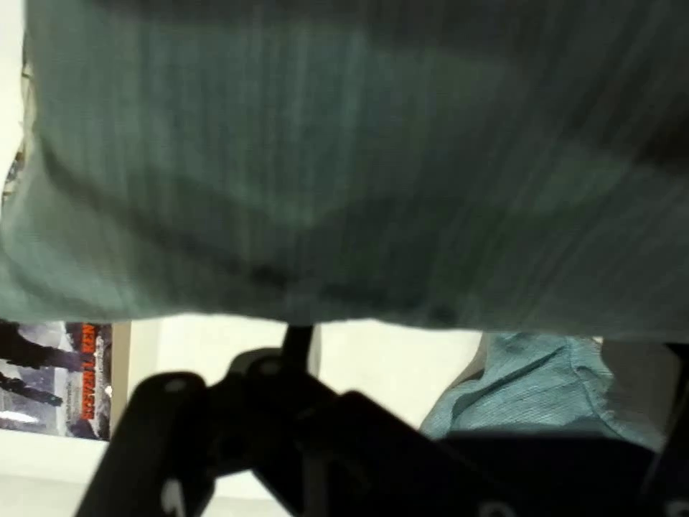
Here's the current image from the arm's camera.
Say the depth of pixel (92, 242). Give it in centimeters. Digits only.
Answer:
9.9
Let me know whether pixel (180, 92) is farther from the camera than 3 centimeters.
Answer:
Yep
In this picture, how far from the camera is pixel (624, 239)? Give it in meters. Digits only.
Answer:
0.085
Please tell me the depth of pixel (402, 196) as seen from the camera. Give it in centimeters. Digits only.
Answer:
8.4
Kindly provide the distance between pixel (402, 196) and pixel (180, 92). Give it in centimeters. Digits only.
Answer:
3.6
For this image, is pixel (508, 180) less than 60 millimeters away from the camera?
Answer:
Nope
